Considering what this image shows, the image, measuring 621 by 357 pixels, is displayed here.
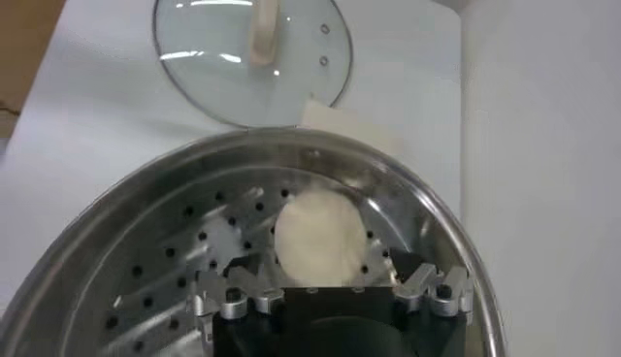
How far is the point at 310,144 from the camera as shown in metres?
0.22

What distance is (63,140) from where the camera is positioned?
36.1 cm

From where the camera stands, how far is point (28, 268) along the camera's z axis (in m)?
0.33

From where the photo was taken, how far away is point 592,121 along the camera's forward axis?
1.197 feet

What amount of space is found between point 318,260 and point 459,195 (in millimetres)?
346

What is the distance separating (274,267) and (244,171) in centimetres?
8.3

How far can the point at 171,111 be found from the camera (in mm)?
402

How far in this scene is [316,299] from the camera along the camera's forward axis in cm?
15.5

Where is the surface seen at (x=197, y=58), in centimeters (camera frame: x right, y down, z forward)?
(-15.5, -16.9, 42.7)

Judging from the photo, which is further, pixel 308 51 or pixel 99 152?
pixel 308 51

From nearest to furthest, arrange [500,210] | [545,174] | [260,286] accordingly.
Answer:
[260,286], [545,174], [500,210]

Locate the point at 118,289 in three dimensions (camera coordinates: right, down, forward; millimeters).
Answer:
(-138, 75, 225)

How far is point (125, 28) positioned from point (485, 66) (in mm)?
548

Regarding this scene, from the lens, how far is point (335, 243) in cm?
24.4

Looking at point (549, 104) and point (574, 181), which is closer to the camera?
point (574, 181)

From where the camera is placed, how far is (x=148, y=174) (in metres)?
0.18

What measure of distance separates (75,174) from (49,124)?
65mm

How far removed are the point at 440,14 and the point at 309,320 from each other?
2.048 feet

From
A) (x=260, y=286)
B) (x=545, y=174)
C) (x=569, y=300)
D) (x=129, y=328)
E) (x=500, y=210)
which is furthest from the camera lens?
(x=500, y=210)

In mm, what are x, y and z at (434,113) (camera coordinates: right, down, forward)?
(198, -116, 520)

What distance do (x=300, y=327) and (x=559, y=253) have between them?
0.38m

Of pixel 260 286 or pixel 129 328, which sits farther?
pixel 129 328

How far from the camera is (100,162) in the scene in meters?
0.37
